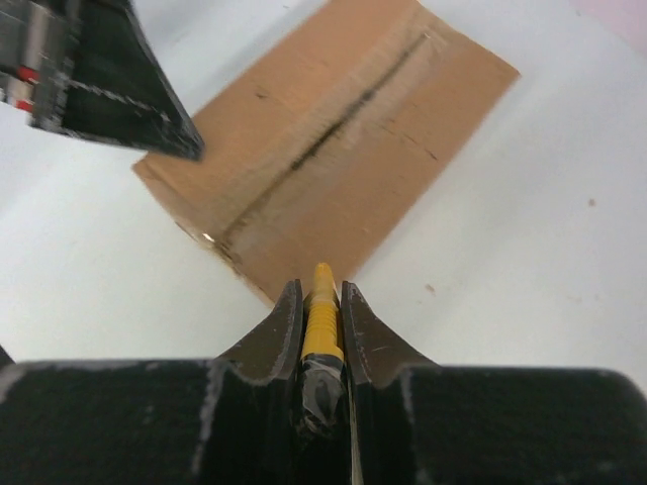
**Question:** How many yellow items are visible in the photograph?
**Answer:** There is one yellow item visible.

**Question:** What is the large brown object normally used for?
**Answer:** Packing, storing or shipping items.

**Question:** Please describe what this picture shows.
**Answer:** A dark gripper holds a ridged, yellow-ended object in front of a taped cardboard box on a white surface, with part of another dark, pointed device at the upper left.

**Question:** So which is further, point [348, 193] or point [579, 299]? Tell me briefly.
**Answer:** Point [579, 299] sits farther back.

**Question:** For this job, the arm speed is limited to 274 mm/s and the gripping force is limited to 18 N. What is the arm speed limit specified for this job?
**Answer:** 274 mm/s.

